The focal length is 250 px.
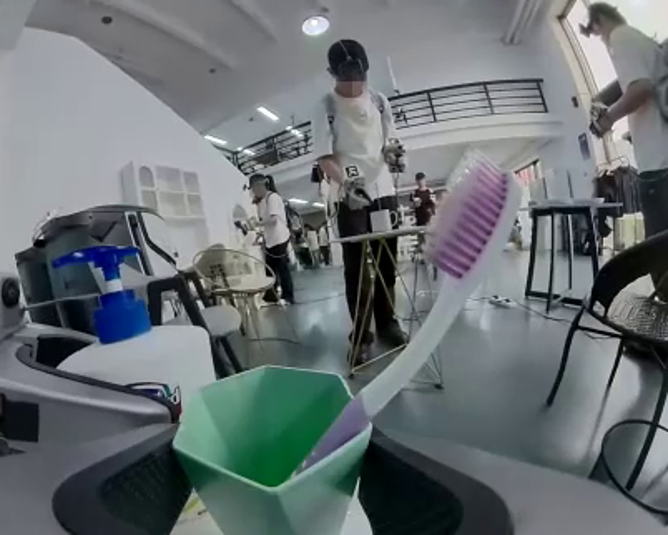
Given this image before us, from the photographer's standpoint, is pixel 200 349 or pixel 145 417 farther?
pixel 200 349

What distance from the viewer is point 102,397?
67 millimetres

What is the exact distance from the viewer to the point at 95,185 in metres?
1.746

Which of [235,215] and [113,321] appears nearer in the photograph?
[113,321]

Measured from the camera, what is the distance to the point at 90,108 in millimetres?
1653

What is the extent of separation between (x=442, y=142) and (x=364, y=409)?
5.800 m

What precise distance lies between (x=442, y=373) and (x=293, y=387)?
1.212 metres

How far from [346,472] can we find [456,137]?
5.883 m

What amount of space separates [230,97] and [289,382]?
774.9 centimetres

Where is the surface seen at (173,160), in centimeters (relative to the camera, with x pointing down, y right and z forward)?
(-145.7, -196.5, 274.1)

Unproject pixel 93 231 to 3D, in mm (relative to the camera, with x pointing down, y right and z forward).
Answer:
(-211, -1069, 834)

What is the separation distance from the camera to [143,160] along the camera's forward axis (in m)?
2.306

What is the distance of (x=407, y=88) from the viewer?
5092mm

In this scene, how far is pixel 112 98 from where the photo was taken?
1898mm

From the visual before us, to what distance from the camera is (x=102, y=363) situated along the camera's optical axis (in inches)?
3.26

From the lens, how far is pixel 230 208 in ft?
12.293

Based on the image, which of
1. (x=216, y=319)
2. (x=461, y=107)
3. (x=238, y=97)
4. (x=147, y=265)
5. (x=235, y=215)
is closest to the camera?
(x=216, y=319)

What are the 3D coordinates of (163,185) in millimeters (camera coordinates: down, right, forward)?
(-1007, -1865, 2418)

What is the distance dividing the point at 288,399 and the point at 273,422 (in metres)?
0.013

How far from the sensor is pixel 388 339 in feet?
4.957

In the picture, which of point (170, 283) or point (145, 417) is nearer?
point (145, 417)

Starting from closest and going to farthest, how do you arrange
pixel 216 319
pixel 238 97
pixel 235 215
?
pixel 216 319
pixel 235 215
pixel 238 97

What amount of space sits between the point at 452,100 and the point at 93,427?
6417 mm
